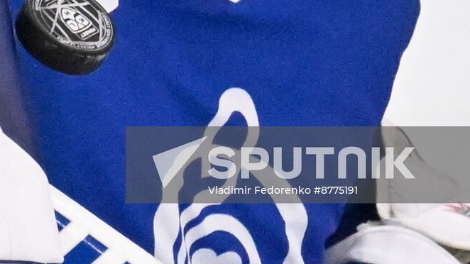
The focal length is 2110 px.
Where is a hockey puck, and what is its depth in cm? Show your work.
Position in the image: (65, 29)
Opposite edges: (25, 3), (106, 55)
Size in pixels = √((106 − 25)² + (55 − 3)²) = 96 px
Physical size ≈ 7.6 cm
Distance = focal length × physical size ÷ size in pixels = 2110 × 7.6 ÷ 96 = 167.0 cm
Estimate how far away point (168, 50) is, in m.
1.912
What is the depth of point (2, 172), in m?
1.531
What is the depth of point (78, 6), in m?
1.702
